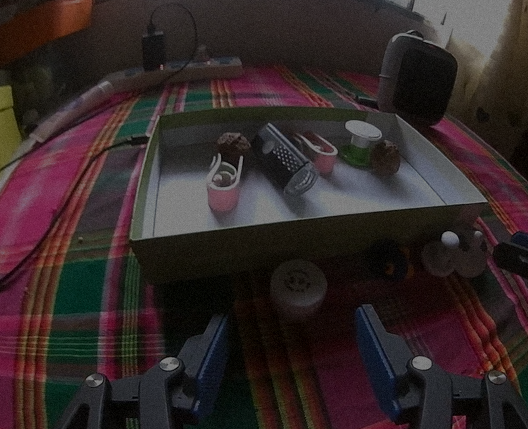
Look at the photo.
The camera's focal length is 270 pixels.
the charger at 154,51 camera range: 37 centimetres
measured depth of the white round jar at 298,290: 12 centimetres
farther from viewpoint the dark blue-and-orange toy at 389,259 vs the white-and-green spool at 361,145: the white-and-green spool
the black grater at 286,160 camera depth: 19 centimetres
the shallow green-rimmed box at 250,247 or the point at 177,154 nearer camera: the shallow green-rimmed box at 250,247
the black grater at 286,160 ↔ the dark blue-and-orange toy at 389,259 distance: 10 centimetres
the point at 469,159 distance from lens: 30 centimetres
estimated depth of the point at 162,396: 6 centimetres
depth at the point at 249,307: 13 centimetres
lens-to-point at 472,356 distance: 11 centimetres
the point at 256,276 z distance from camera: 15 centimetres
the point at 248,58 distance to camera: 55 centimetres
